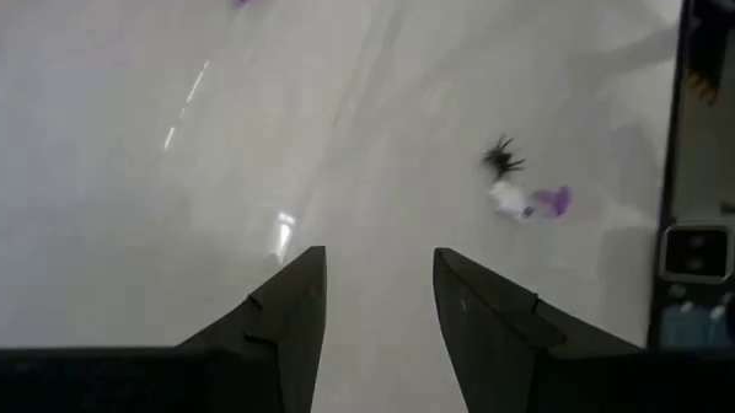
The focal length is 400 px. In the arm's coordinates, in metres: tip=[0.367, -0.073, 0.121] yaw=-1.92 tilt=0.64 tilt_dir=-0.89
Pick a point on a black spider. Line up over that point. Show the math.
Black spider: at (504, 156)
Spot straight below the gripper: (285, 268)
Gap right in the picture ≈ 0.154 m
Gap up in the picture ≈ 0.079 m
Picture right, in the arm's axes = (cos(yaw), sin(yaw)) = (cos(-1.92), sin(-1.92)) = (-0.342, -0.940)
Picture up, in the arm's axes = (-sin(yaw), cos(yaw)) = (0.940, -0.342)
Move = gap right * picture right + gap up * picture up = 0.154 * (-0.342, -0.940) + 0.079 * (0.940, -0.342) = (0.022, -0.172) m
New position = tip + move = (0.367, -0.073) + (0.022, -0.172) = (0.389, -0.245) m
Distance to move = sqrt(0.022^2 + (-0.172)^2) = 0.173 m
Already lined up (within 0.02 m)? 0.173 >= 0.02, so no
